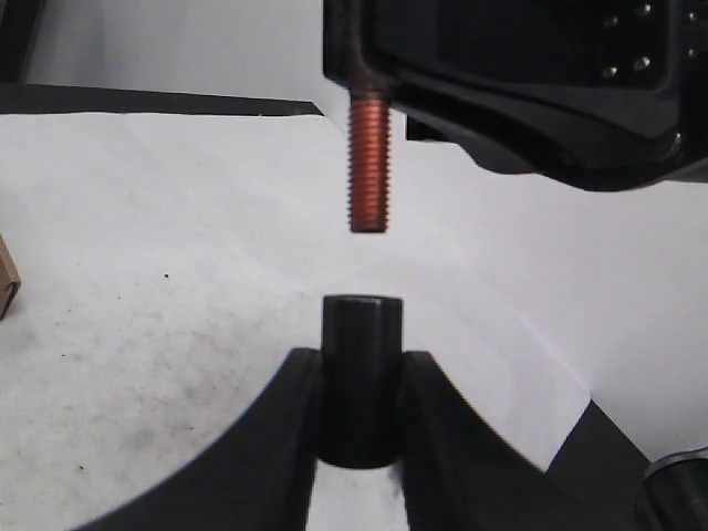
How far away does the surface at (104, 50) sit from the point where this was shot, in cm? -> 120.4
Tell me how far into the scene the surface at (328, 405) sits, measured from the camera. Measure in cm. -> 11.1
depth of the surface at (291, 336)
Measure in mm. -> 519
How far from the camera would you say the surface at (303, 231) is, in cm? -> 64.9
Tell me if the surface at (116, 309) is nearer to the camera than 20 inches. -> yep
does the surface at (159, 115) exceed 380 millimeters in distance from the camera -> yep
